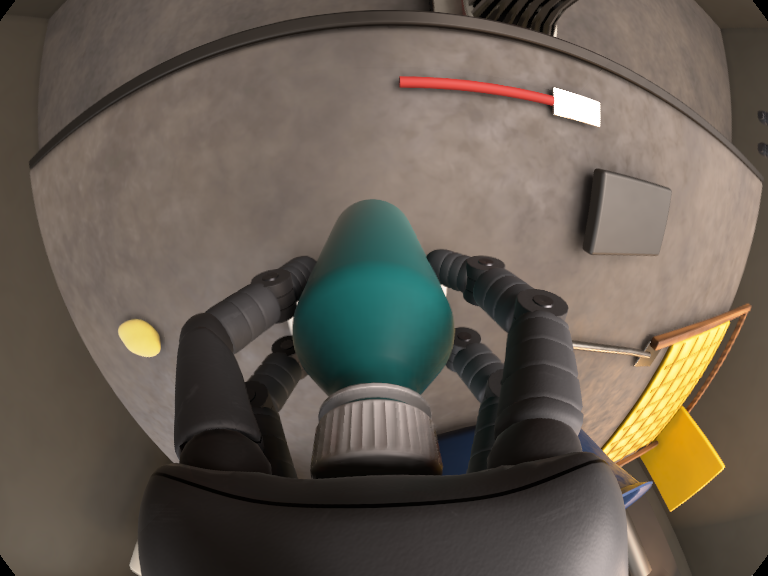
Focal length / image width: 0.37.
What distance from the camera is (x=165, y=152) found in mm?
305

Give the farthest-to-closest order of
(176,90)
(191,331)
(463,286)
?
(176,90) > (463,286) > (191,331)

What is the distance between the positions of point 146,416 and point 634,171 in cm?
139.1

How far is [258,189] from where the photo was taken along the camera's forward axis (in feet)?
1.143

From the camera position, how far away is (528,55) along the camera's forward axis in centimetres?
26.5

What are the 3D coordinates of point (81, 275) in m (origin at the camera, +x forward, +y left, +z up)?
(0.382, 0.704, 0.029)

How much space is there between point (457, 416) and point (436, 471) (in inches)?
24.20

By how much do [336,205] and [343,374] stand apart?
1.076 feet

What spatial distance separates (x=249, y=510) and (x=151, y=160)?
1.658ft

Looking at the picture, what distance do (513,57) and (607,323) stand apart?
557 mm

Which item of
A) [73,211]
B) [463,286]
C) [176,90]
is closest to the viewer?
[463,286]

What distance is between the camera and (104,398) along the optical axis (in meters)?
1.346

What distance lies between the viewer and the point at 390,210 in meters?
0.170

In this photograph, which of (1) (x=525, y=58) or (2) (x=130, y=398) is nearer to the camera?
(1) (x=525, y=58)

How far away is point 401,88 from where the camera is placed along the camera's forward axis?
296 millimetres

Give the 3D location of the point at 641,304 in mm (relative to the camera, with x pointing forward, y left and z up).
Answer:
(473, -613, -39)

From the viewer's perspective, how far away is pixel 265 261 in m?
0.398

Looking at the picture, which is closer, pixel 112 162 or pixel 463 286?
pixel 463 286

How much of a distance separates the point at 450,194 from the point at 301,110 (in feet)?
0.754

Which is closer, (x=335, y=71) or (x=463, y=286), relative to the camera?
(x=463, y=286)

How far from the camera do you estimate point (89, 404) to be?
45.97 inches

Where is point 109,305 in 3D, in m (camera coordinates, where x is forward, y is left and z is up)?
(0.421, 0.620, -0.040)

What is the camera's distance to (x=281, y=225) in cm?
37.5
